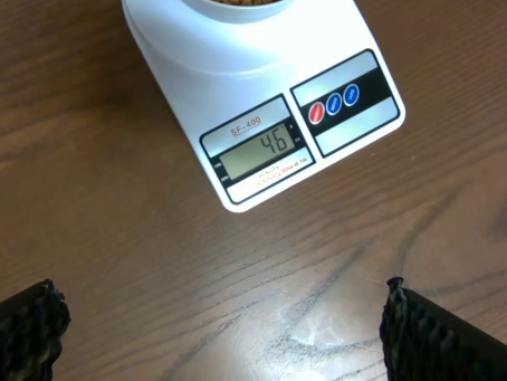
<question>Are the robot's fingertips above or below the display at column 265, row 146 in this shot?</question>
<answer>below</answer>
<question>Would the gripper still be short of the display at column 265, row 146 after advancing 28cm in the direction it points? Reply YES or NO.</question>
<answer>NO</answer>
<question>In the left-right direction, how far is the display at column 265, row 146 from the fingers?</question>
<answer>right 2.7cm</answer>
